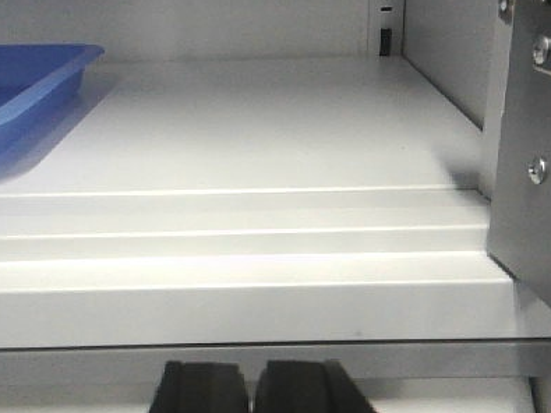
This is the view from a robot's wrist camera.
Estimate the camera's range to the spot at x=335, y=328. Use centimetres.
About 25.0 cm
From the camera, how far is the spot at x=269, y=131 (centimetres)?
About 40.1 cm
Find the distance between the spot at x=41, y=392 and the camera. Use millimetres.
About 274 mm
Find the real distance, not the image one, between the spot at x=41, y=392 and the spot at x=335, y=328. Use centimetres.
About 12.2 cm
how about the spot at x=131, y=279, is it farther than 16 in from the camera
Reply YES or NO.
NO
